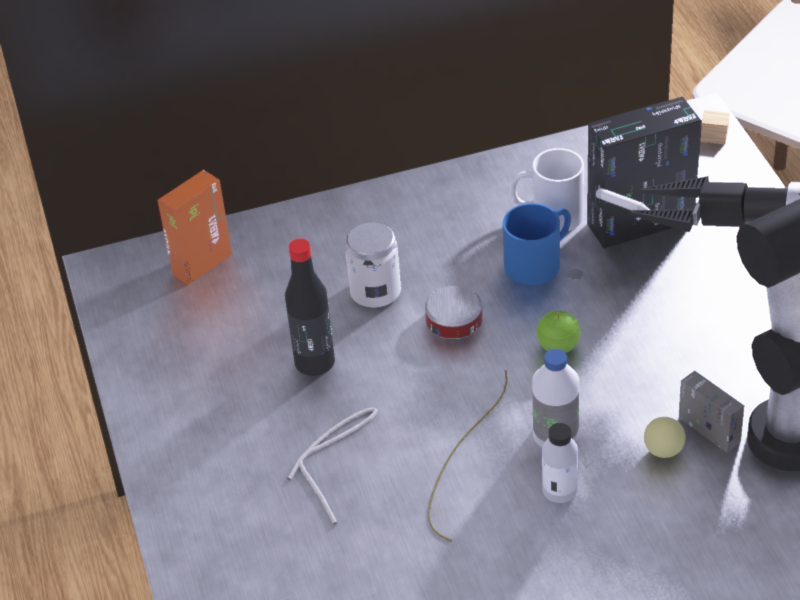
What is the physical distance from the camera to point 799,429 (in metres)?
2.508

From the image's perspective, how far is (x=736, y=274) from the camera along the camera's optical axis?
2816 mm

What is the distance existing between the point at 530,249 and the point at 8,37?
87.7 cm

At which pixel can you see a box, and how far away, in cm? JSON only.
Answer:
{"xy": [711, 411], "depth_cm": 254.4}

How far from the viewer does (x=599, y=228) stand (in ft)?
9.396

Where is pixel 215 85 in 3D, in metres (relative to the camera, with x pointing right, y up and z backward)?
(-0.304, 0.354, -3.075)

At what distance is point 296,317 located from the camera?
2.639m

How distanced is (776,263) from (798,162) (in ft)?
6.584

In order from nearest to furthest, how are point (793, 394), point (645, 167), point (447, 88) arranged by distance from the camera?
1. point (793, 394)
2. point (645, 167)
3. point (447, 88)

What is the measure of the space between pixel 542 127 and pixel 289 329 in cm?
86.5

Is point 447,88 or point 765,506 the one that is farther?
point 447,88

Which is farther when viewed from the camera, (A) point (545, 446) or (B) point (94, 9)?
(B) point (94, 9)

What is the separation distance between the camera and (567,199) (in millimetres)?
2860

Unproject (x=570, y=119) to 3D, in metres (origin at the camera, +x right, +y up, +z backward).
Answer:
(0.308, 0.326, -3.363)

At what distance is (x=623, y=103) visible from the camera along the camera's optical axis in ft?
11.075

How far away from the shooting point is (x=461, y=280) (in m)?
2.843

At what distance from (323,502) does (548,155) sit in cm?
69.6

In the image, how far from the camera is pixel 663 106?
279.1 centimetres
